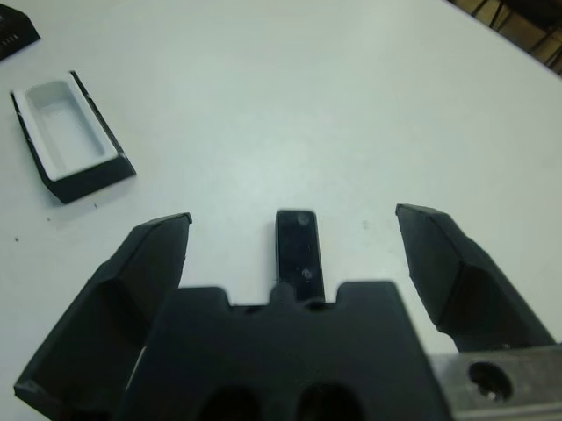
1. distance camera the box near (x=63, y=124)
The depth is 19.9 cm.
2. How much more distant than the spot at pixel (x=25, y=266) is the tabletop near (x=351, y=87)?
Roughly 11.7 cm farther from the camera.
3. Depth estimate for the spot at pixel (x=473, y=56), please.
Roughly 33.1 cm.
4. distance from camera to the spot at pixel (x=305, y=71)?
It's about 27.5 cm away.
5. Let me know the depth of the spot at pixel (x=185, y=171).
Its depth is about 20.0 cm.
6. Work out how far the spot at pixel (x=27, y=272) is from the camera's viewpoint.
Looks like 15.3 cm.
7. is the spot at pixel (x=158, y=37) behind the spot at pixel (x=314, y=204) depth-wise
yep
